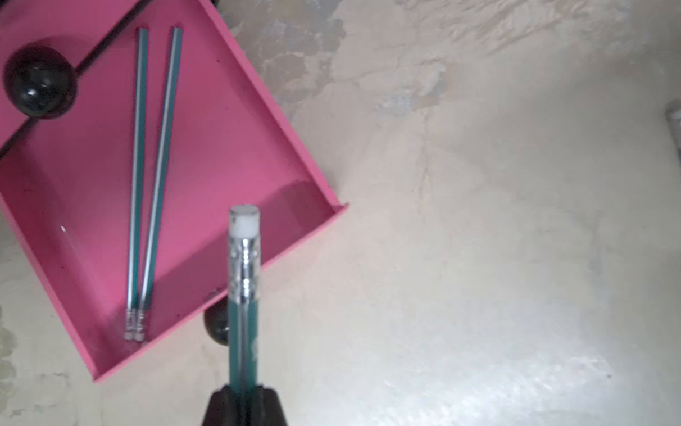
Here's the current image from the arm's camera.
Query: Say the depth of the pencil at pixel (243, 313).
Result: The depth is 7.7 centimetres.
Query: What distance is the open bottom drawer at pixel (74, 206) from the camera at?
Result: Somewhere near 21.5 centimetres.
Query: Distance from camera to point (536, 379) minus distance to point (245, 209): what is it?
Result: Close to 16.4 centimetres.
